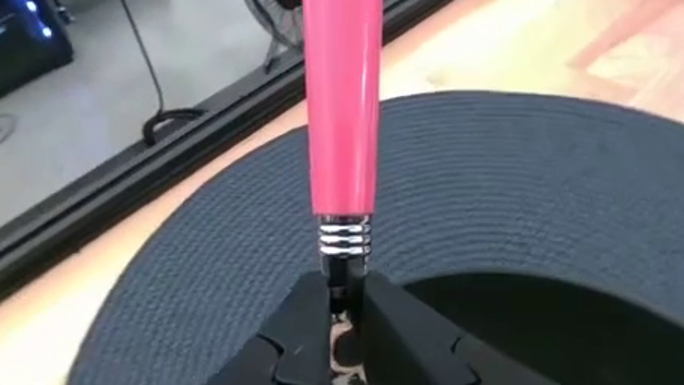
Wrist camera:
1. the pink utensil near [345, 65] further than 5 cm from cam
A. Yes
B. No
A. Yes
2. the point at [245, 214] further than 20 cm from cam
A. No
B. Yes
B. Yes
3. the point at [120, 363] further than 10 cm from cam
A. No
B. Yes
B. Yes
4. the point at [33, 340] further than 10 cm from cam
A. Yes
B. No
A. Yes
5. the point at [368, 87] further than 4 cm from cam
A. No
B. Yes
B. Yes
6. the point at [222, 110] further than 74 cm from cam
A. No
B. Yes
A. No
